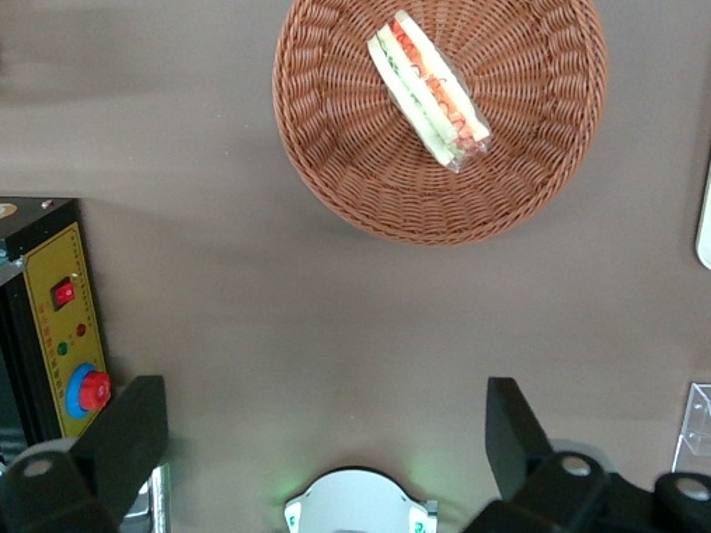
If a slot were just wide enough for the basket near 340,147 to pass through, could the sandwich near 428,91 pass through it too?
A) yes B) no
-> A
Would recording the width of the sandwich near 428,91 in place of the width of the basket near 340,147 overestimate or underestimate the true width of the basket near 340,147?
A) underestimate B) overestimate
-> A
